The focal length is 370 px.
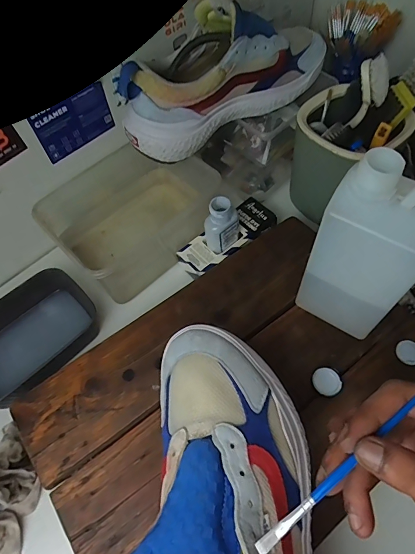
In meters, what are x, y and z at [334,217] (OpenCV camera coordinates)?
(0.098, -0.046, 0.286)

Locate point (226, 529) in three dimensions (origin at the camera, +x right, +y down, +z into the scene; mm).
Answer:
(12, 160, 239)

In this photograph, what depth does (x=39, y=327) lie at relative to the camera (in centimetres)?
48.9

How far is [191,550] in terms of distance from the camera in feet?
0.734

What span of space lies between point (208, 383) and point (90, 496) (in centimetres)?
18.4

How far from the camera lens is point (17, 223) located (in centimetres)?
50.0

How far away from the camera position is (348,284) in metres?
0.341

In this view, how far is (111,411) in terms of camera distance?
1.309 feet

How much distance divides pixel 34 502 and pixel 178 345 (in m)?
0.246

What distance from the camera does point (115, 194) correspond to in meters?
0.552

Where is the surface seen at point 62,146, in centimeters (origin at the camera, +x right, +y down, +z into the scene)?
(-18.3, -16.6, 47.4)

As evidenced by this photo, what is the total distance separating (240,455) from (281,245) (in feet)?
0.956

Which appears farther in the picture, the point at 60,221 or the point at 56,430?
the point at 60,221

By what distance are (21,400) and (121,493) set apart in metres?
0.148

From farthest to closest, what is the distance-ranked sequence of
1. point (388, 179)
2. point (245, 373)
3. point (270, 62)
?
point (270, 62) → point (245, 373) → point (388, 179)

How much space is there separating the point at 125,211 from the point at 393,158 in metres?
0.393

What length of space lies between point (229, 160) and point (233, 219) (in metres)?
0.187

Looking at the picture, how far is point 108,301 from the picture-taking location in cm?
50.0

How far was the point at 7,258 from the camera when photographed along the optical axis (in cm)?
49.6

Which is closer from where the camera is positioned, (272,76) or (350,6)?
(272,76)

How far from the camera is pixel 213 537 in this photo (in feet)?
0.750

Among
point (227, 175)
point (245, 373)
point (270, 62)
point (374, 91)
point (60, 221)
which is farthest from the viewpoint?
point (227, 175)

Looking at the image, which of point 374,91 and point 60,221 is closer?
point 374,91
